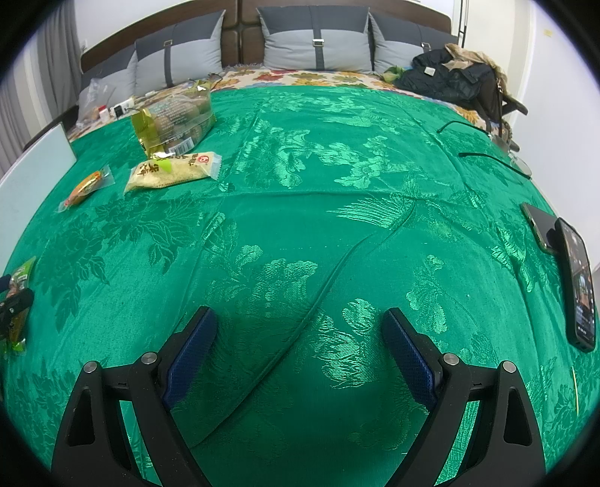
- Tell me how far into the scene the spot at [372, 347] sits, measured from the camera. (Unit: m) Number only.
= 0.107
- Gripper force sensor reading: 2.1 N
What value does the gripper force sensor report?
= The gripper force sensor reports 2.1 N.
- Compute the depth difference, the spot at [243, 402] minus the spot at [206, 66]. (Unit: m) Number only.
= -0.748
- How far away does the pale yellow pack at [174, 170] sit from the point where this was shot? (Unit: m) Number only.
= 0.186
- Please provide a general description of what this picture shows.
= The picture shows a shiny green patterned cloth spread over a large surface, with packaged items, phones and eyeglasses on it, cushions in the background and two dark gripper fingers in the foreground.
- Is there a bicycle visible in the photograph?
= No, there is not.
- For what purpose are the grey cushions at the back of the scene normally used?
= They are normally used to support the head or back while a person rests.
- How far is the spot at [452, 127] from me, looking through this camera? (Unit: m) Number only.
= 0.305
